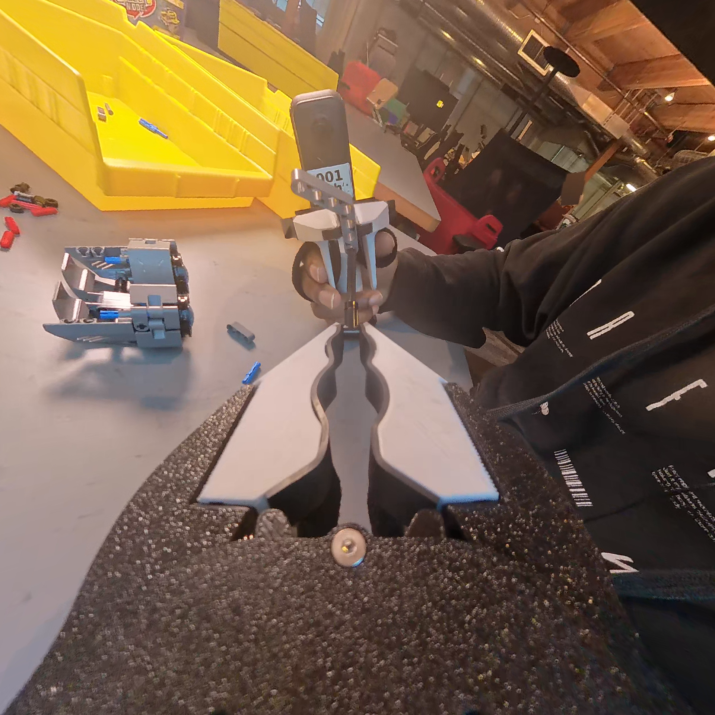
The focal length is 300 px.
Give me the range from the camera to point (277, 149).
about 0.378m
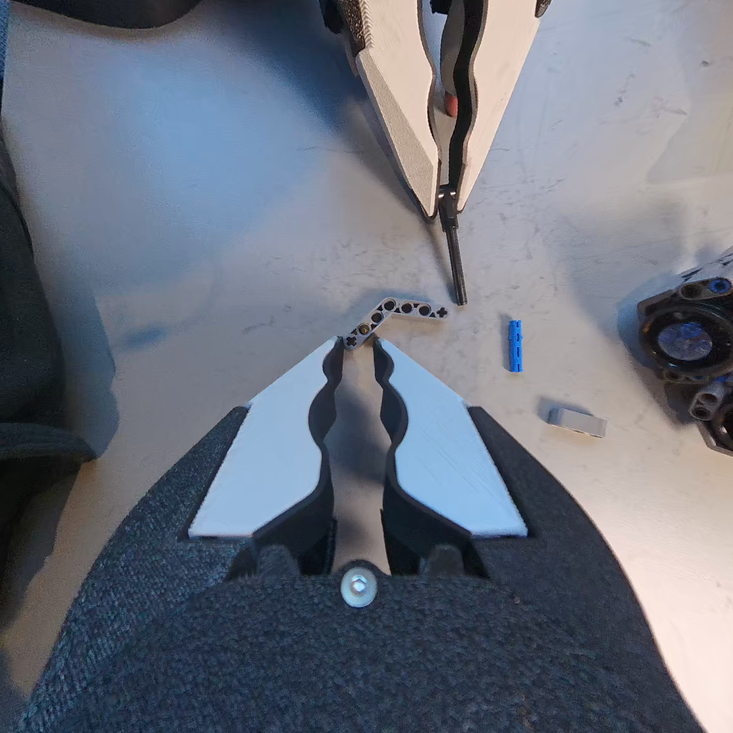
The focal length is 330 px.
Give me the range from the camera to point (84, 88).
about 0.172m
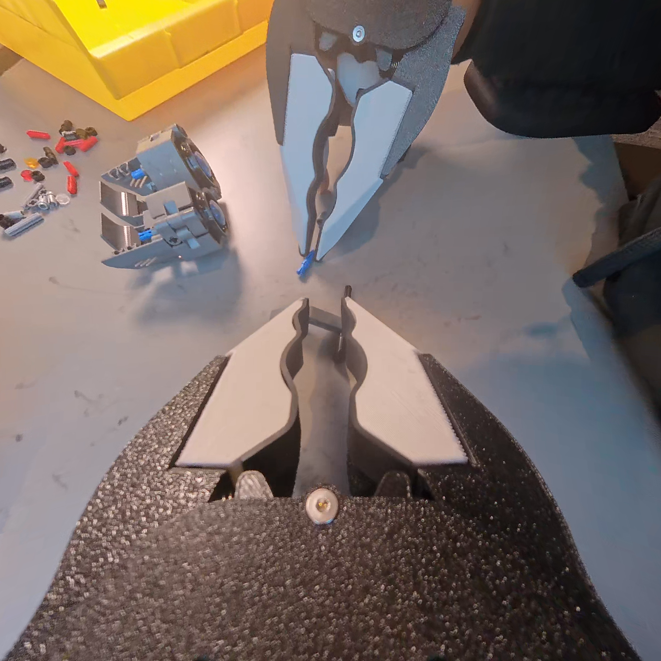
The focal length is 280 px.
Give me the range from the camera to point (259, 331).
about 0.108m
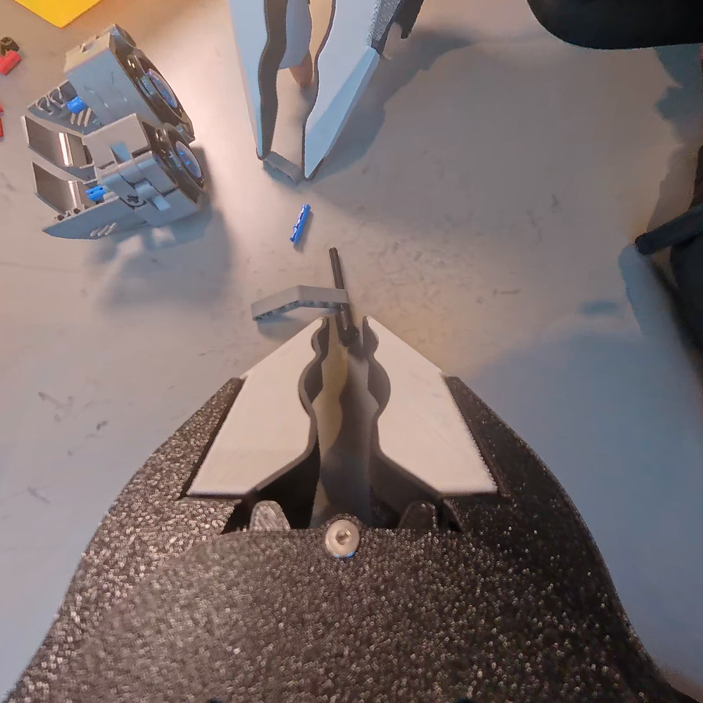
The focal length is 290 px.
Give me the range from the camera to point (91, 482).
about 0.132m
